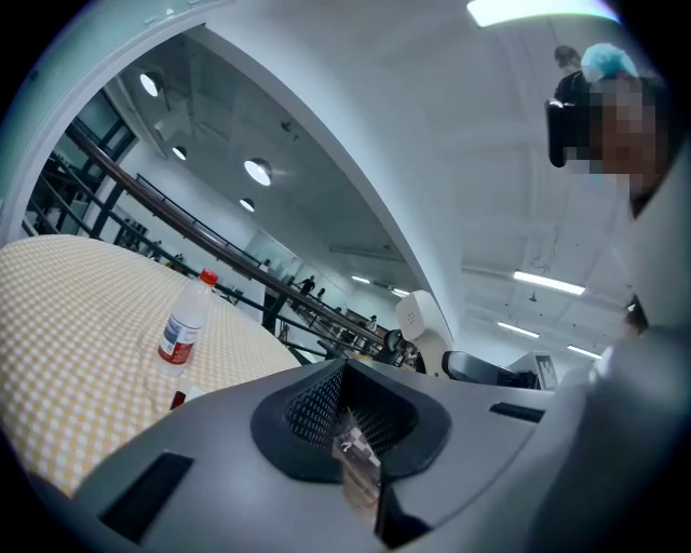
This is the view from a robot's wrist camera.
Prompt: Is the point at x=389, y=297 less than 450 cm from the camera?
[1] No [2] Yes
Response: 1

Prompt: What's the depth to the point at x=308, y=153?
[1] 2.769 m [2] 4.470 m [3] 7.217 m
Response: 1

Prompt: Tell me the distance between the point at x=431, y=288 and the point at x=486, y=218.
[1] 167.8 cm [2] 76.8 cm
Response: 1

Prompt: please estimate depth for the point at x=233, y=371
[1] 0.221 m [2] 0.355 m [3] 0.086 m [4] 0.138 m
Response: 2

